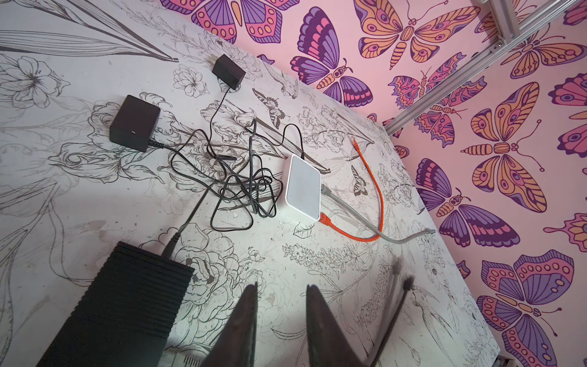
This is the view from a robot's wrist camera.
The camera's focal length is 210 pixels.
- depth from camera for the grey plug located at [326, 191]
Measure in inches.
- Approximately 16.0 inches
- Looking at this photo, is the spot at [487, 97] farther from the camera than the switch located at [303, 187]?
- Yes
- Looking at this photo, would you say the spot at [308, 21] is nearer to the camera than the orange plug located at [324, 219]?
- No
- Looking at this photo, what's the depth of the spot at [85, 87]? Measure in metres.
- Approximately 0.234 metres
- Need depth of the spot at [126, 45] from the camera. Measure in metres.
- Approximately 0.293 metres
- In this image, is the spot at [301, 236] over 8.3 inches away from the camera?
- Yes
